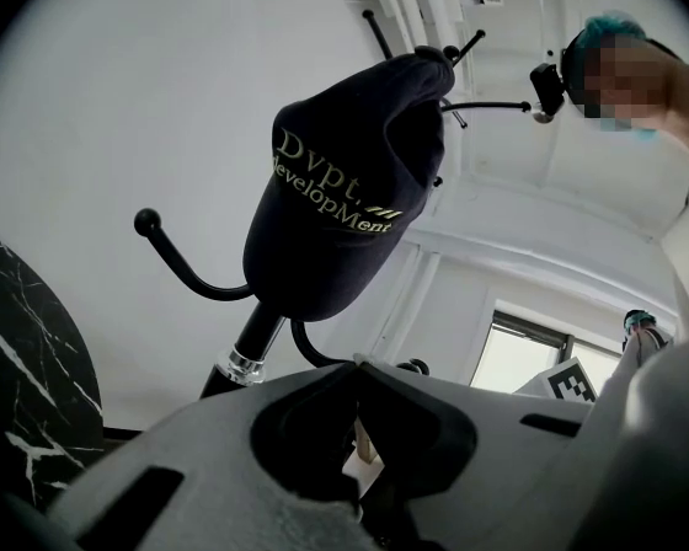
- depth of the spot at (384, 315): 152.3 cm
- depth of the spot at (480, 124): 132.3 cm
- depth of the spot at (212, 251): 63.8 cm
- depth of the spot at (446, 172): 162.6 cm
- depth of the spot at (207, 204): 57.1 cm
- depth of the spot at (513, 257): 108.9 cm
